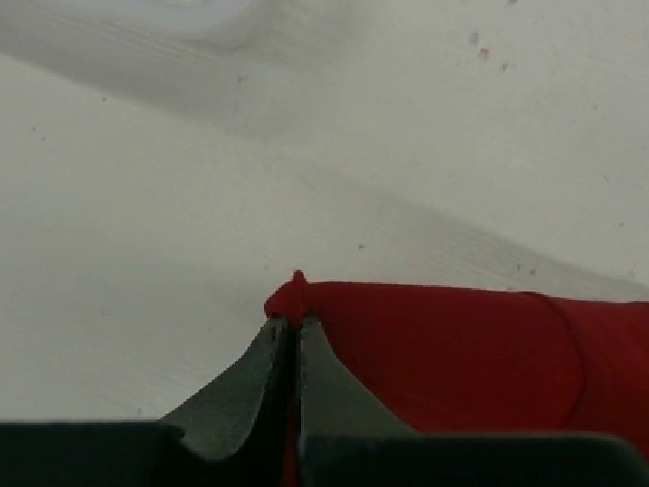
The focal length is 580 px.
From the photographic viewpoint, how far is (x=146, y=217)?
0.34 meters

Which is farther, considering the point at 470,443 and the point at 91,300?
the point at 91,300

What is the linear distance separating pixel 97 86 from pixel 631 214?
32.2 cm

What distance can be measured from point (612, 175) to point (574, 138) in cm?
2.9

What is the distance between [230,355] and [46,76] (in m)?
0.21

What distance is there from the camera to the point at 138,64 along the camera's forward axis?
0.36 m

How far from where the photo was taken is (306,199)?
33.5 centimetres

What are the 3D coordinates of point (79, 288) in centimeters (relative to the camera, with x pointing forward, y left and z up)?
(34.3, 14.6, -2.7)

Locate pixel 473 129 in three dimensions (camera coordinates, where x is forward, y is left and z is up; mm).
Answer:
(330, -84, 64)

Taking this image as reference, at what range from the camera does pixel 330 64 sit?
34.4 centimetres

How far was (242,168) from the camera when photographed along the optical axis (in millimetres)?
341

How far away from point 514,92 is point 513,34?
3.5 centimetres

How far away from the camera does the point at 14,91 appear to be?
36.5 cm

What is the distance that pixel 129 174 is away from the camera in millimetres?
349

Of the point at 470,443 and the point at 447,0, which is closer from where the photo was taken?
the point at 470,443

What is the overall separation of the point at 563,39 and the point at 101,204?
0.29 m

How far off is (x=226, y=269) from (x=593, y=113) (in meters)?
0.23

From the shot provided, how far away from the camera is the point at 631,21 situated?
32.8 cm

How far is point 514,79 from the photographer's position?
33.1 centimetres

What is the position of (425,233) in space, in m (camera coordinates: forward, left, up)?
(0.325, -0.056, 0.005)
